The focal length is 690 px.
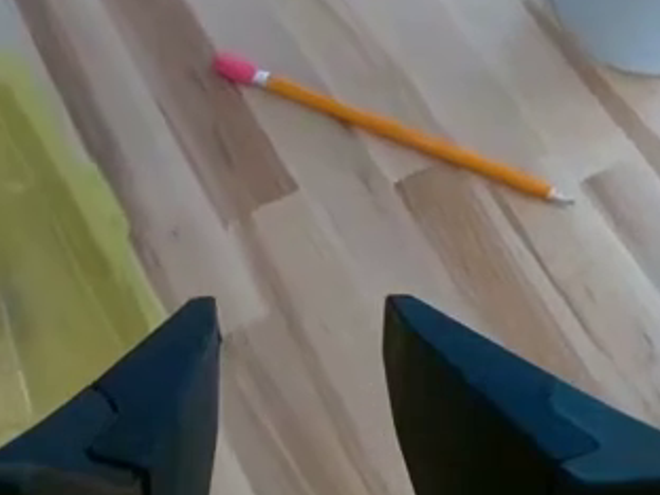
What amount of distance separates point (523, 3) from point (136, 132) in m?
0.246

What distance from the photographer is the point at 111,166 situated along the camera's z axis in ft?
1.122

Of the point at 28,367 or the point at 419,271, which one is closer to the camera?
the point at 28,367

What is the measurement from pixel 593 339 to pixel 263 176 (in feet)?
0.592

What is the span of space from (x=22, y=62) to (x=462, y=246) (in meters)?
0.254

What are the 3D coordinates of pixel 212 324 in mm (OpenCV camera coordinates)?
(-16, 11, 94)

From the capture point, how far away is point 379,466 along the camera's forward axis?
31.4cm

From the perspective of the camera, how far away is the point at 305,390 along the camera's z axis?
32.0 cm

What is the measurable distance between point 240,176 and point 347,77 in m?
0.088

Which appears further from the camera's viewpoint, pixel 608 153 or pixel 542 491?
pixel 608 153

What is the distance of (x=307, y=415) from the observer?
12.46 inches

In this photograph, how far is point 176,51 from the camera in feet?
1.220

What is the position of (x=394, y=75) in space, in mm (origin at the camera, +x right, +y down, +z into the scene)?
(35, -98, 390)

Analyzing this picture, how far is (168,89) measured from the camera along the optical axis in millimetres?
363

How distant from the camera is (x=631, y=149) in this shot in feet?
1.305

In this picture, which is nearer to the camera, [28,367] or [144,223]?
[28,367]

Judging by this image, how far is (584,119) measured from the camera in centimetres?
40.0
